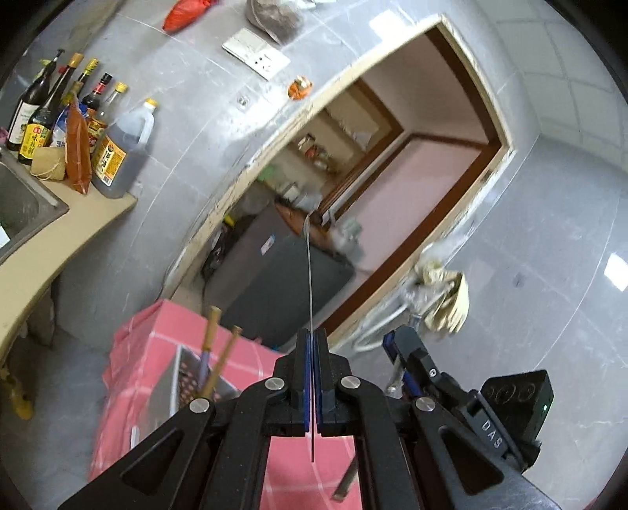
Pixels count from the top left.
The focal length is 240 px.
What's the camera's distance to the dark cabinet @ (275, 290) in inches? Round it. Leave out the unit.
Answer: 49
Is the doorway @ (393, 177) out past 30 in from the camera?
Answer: yes
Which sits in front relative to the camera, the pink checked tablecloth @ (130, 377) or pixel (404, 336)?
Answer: pixel (404, 336)
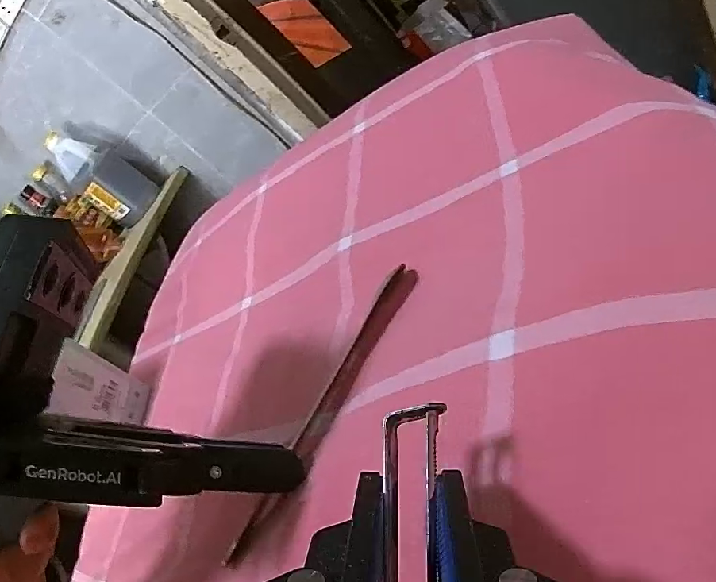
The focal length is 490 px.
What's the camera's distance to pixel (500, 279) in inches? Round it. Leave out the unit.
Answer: 7
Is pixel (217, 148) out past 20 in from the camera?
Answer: yes
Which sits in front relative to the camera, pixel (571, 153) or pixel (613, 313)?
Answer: pixel (613, 313)
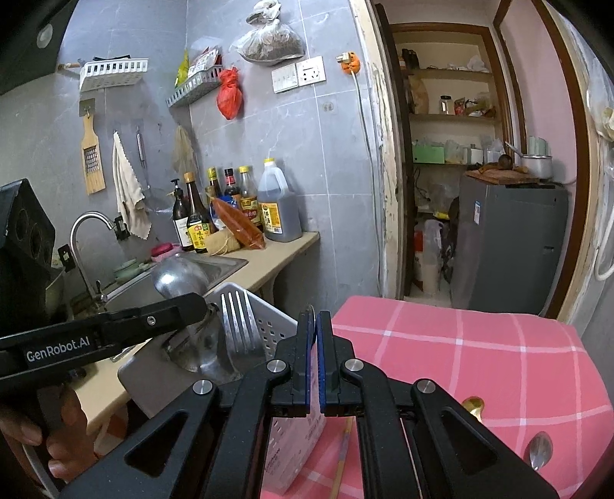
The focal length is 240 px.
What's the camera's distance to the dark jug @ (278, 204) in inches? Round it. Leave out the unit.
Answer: 26
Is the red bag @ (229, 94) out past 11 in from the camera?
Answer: yes
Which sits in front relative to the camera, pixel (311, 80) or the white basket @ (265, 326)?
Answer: white basket @ (265, 326)
